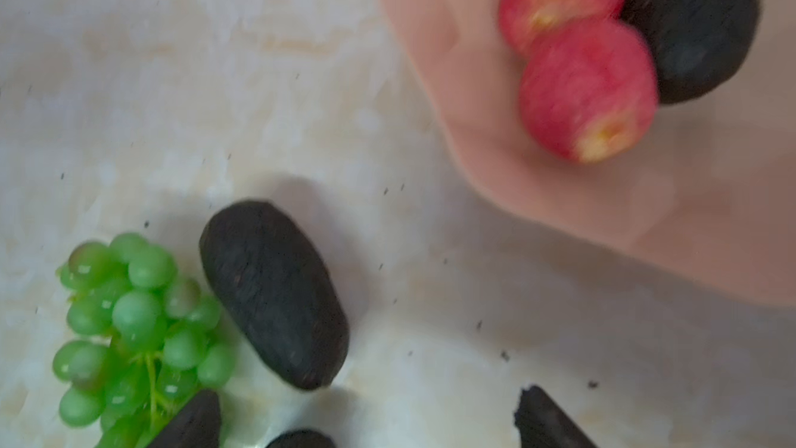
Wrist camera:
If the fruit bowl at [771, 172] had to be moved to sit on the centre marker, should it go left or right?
left
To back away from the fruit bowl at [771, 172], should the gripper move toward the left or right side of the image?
left
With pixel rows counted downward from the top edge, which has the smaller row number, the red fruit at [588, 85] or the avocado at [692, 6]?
the avocado
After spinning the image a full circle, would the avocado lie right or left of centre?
right
